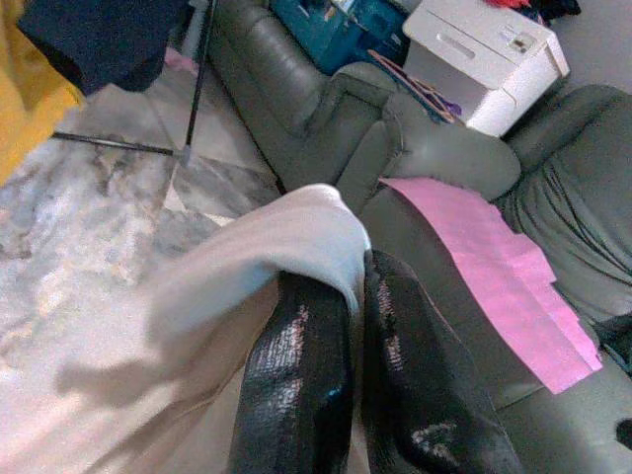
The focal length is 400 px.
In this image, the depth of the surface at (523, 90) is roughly 1108 mm.
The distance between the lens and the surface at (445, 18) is 1028 mm.
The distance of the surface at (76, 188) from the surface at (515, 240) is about 1092 mm.
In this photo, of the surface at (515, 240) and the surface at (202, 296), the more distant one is the surface at (515, 240).
